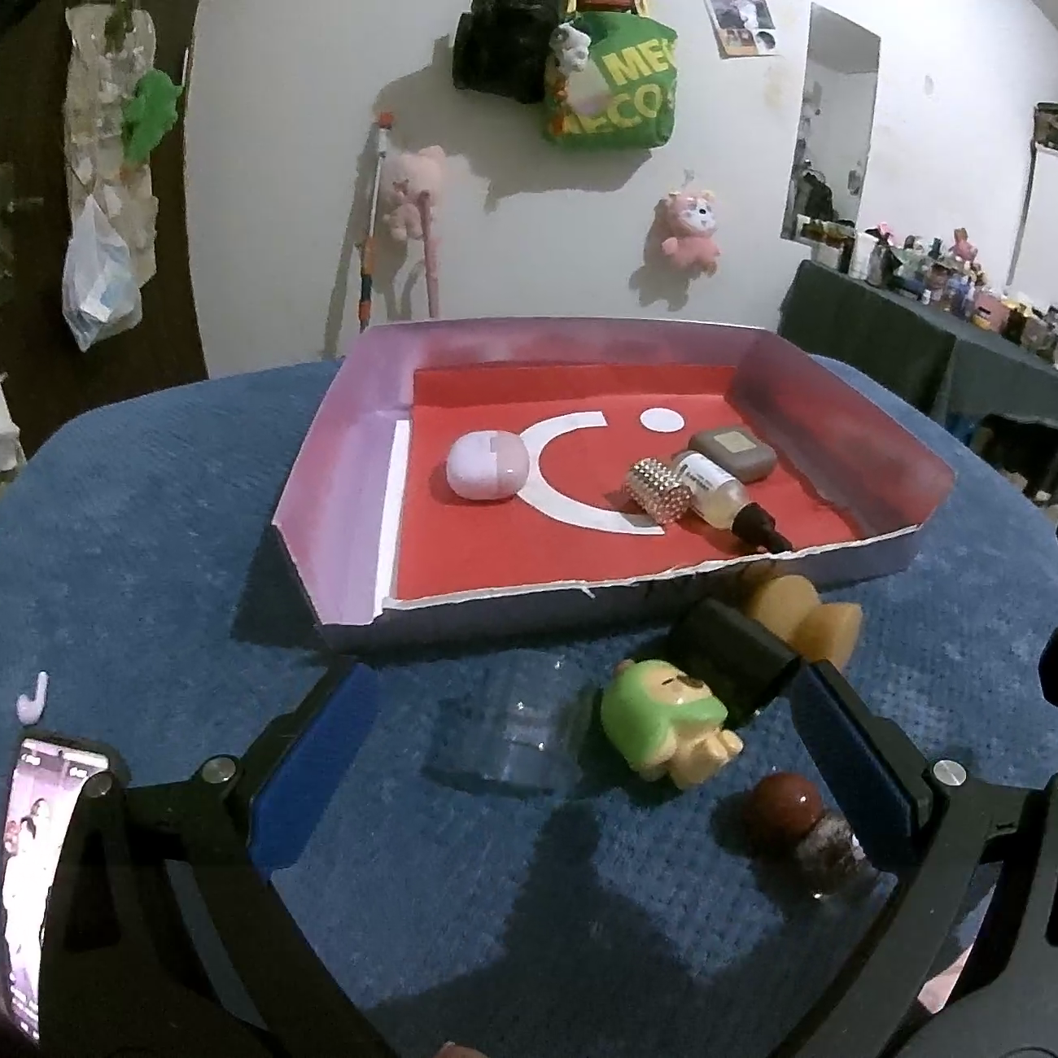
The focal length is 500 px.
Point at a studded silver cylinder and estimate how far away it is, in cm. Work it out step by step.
Location: (657, 491)
Endpoints: (633, 465), (682, 515)
Apparent span = √((682 − 633)² + (515 − 465)²) = 70 px
Actual span ≈ 3.8 cm
Depth = focal length × actual span ÷ apparent span = 500 × 3.8 ÷ 70 = 27.1 cm
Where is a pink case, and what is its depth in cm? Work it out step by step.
Location: (486, 465)
Endpoints: (446, 465), (529, 465)
Apparent span = 529 − 446 = 83 px
Actual span ≈ 4.5 cm
Depth = focal length × actual span ÷ apparent span = 500 × 4.5 ÷ 83 = 27.1 cm
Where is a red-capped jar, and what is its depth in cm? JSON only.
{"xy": [806, 831], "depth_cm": 12.5}
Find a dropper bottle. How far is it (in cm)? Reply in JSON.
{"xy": [720, 501], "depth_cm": 25.7}
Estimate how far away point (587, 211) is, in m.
1.176
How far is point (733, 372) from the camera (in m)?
0.392
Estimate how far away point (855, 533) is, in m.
0.267
